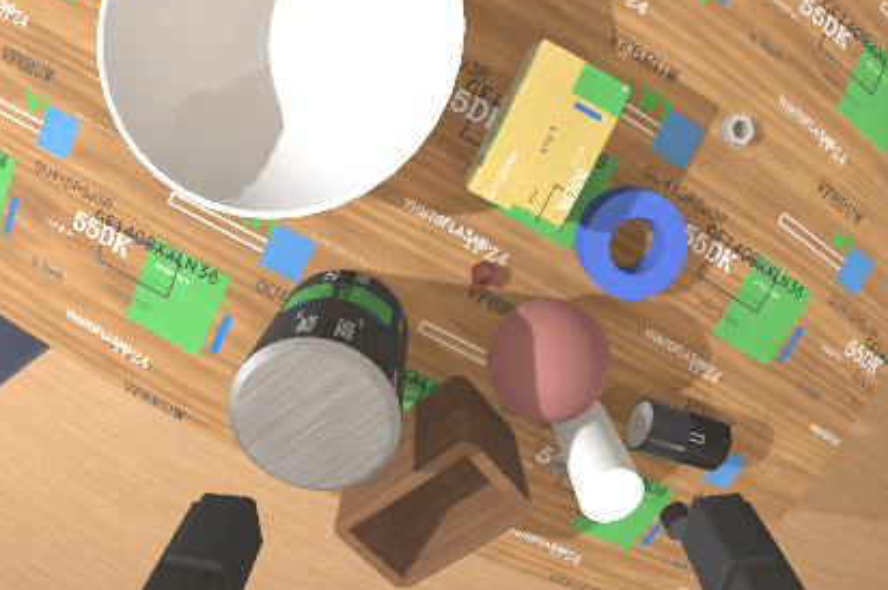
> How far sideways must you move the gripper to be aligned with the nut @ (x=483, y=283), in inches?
0.6 in to the right.
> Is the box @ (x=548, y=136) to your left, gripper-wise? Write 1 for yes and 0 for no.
0
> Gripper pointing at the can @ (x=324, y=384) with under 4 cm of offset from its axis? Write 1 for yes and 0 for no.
0
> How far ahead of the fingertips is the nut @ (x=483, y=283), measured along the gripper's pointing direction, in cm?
About 23.8 cm.
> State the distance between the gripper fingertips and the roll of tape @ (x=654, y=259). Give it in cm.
It measures 25.8 cm.
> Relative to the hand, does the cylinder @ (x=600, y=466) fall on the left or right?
Pretty sure it's right.
